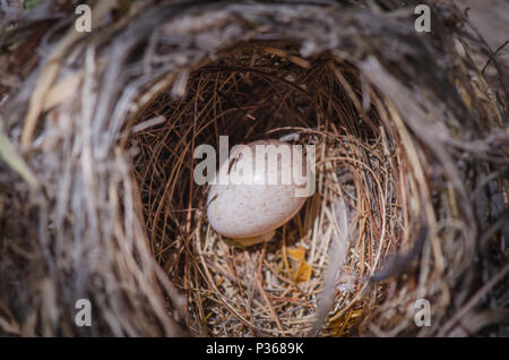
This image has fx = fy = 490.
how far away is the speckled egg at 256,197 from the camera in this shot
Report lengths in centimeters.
8.7 centimeters
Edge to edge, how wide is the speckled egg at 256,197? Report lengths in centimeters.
1.5 centimeters
